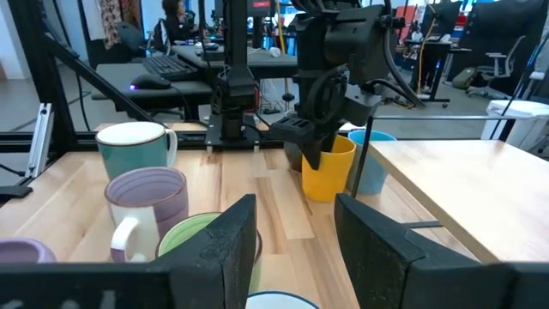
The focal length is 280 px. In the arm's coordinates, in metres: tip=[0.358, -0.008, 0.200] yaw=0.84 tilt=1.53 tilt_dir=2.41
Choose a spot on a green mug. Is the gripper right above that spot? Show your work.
Green mug: at (132, 142)
Where the gripper would land: below the picture
Gap right in the picture ~ -0.198 m
Gap up in the picture ~ 0.264 m
Picture right, in the arm's axes = (cos(yaw), sin(yaw)) = (cos(0.84), sin(0.84)) = (0.667, 0.745)
Picture up, in the arm's axes = (-sin(yaw), cos(yaw)) = (-0.745, 0.667)
Move = gap right * picture right + gap up * picture up = -0.198 * (0.667, 0.745) + 0.264 * (-0.745, 0.667) = (-0.329, 0.029) m
New position = tip + move = (0.358, -0.008) + (-0.329, 0.029) = (0.029, 0.021) m
Length of the move = sqrt((-0.329)**2 + 0.029**2) = 0.330 m
Lined up (within 0.02 m)? 0.330 >= 0.02, so no
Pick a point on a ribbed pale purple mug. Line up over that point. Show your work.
Ribbed pale purple mug: at (146, 193)
Where the gripper would land: below the picture
Gap right in the picture ~ -0.162 m
Gap up in the picture ~ 0.211 m
Picture right, in the arm's axes = (cos(yaw), sin(yaw)) = (cos(0.84), sin(0.84)) = (0.667, 0.745)
Picture up, in the arm's axes = (-sin(yaw), cos(yaw)) = (-0.745, 0.667)
Move = gap right * picture right + gap up * picture up = -0.162 * (0.667, 0.745) + 0.211 * (-0.745, 0.667) = (-0.265, 0.020) m
New position = tip + move = (0.358, -0.008) + (-0.265, 0.020) = (0.093, 0.012) m
Length of the move = sqrt((-0.265)**2 + 0.020**2) = 0.266 m
Already lined up (within 0.02 m)? 0.266 >= 0.02, so no
